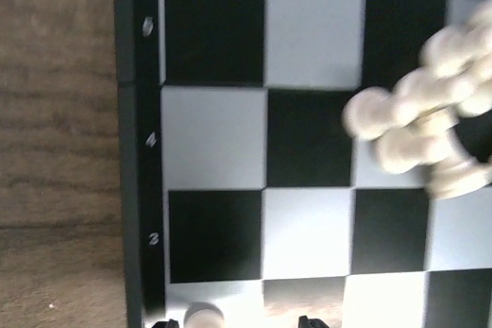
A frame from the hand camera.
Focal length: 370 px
Query: How far should the jaws open to grab the white pawn at pixel (373,111)?
A) 28 mm
B) 15 mm
Result: B
Query: Could you estimate how far the board at pixel (264,216) is from the camera?
A) 226 mm
B) 125 mm
C) 408 mm
Result: B
Query: Please tell me the depth of the white pawn at pixel (373,111) as seen from the camera.
A) 72 mm
B) 187 mm
C) 116 mm
D) 45 mm
Result: C
